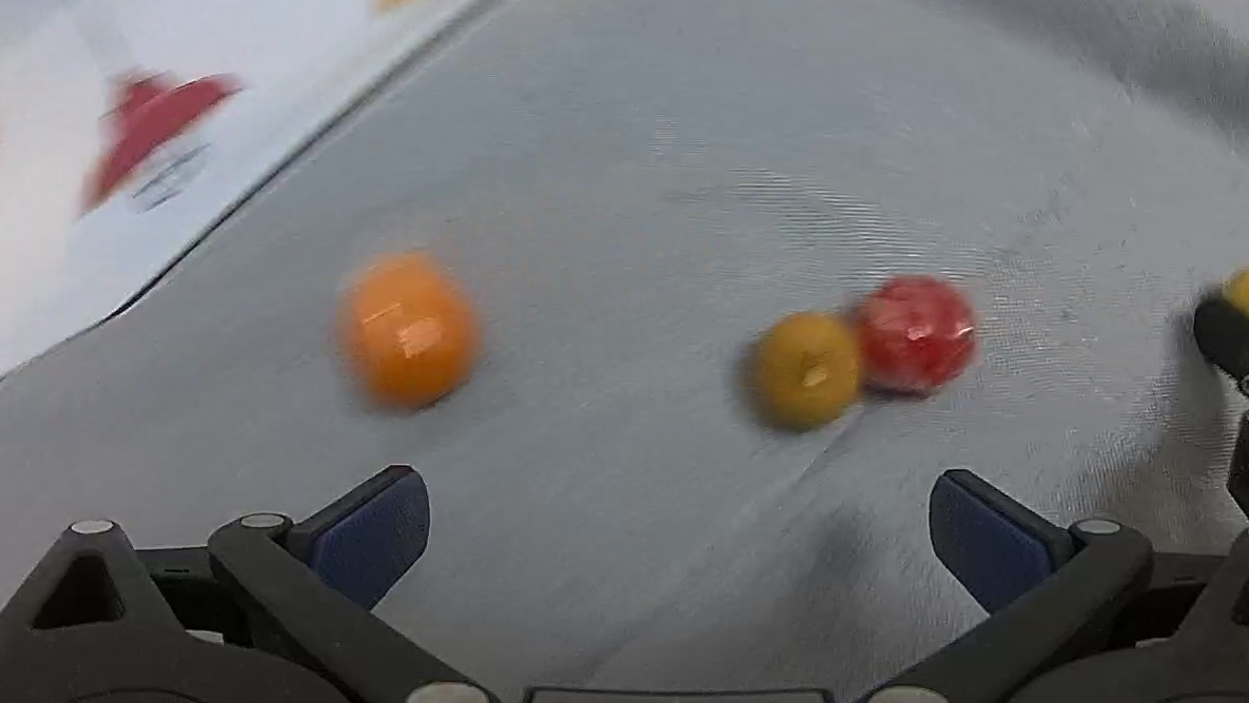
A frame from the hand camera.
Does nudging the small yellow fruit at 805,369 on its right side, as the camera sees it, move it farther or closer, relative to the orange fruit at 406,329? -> Closer
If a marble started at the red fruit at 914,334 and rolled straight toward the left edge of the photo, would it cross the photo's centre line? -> Yes
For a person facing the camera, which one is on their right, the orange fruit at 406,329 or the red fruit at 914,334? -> The orange fruit
